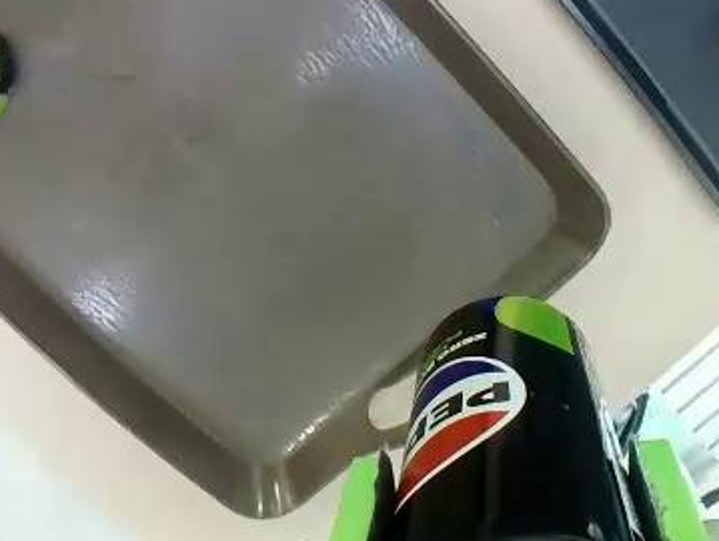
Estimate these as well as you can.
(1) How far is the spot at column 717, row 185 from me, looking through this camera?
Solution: 0.370 m
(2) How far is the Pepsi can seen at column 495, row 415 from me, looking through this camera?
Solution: 0.133 m
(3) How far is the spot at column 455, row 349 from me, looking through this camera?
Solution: 0.164 m
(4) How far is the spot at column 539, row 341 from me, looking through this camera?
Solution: 0.158 m
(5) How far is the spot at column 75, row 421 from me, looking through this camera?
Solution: 0.437 m
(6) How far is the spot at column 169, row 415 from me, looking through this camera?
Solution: 0.423 m
